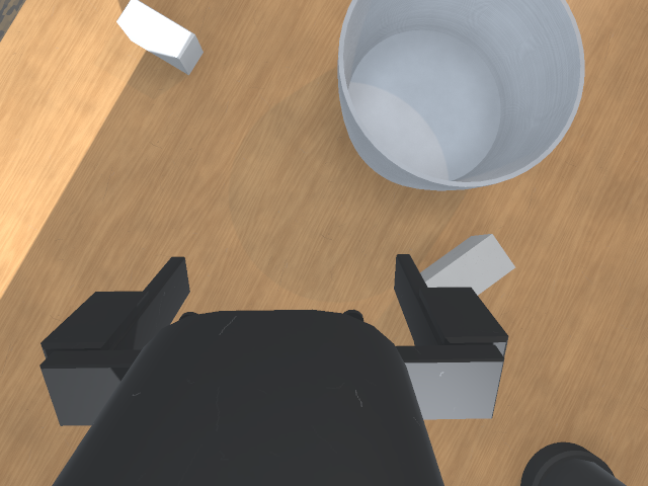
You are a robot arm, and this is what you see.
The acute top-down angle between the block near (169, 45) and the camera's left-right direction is 30°.
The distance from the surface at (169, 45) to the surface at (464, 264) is 33 cm.
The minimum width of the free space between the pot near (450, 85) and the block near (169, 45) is 14 cm.
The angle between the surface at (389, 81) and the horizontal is 0°.
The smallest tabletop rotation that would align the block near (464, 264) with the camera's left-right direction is 35°.
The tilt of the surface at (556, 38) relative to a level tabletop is 84°.
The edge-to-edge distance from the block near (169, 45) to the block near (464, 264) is 30 cm.
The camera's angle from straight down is 4°.
